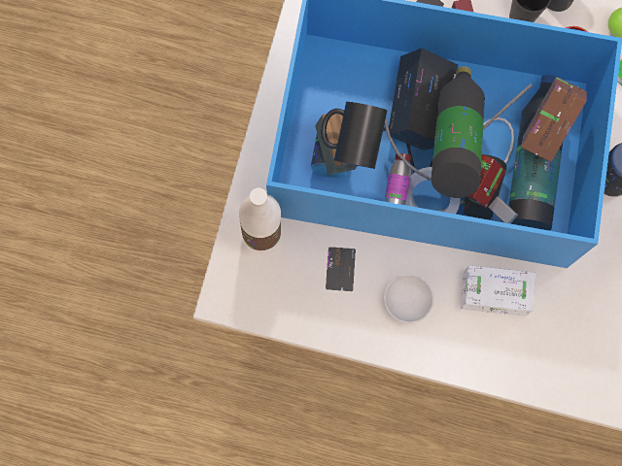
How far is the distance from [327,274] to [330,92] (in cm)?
37.7

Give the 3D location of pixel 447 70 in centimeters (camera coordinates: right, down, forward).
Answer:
(27.1, -32.3, 217.9)

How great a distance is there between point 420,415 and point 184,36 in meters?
1.294

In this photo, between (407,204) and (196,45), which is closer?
(407,204)

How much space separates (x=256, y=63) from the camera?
3229 millimetres

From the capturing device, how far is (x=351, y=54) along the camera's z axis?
2259mm

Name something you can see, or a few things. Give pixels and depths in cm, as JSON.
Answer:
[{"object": "mug", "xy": [357, 134], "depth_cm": 197.8}, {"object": "block", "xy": [502, 211], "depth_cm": 208.0}]

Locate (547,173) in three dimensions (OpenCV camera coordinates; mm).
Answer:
(457, -115, 2121)

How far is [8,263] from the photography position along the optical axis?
3074 millimetres

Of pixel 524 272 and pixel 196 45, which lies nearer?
pixel 524 272

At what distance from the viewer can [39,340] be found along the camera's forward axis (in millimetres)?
3027

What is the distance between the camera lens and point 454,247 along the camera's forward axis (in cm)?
216.3

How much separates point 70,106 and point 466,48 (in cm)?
141.3

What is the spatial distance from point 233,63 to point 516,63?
1.203 meters

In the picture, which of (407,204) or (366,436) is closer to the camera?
(407,204)

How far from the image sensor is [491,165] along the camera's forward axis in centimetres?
203.3

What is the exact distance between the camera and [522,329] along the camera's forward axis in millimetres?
2139

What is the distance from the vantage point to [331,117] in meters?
2.067
